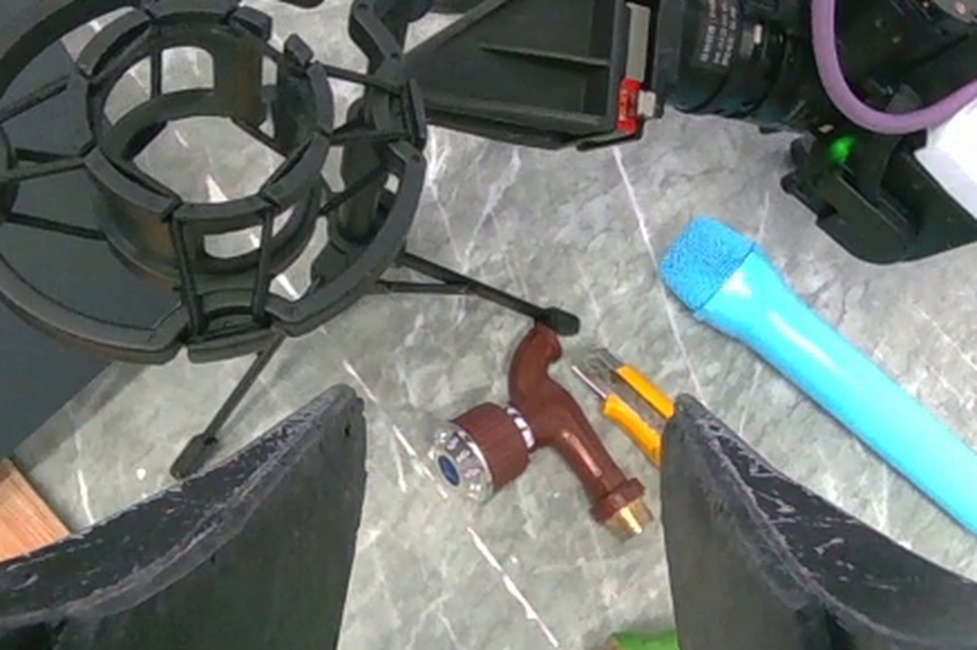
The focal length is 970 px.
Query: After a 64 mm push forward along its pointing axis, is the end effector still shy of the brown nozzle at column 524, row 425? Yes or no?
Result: Yes.
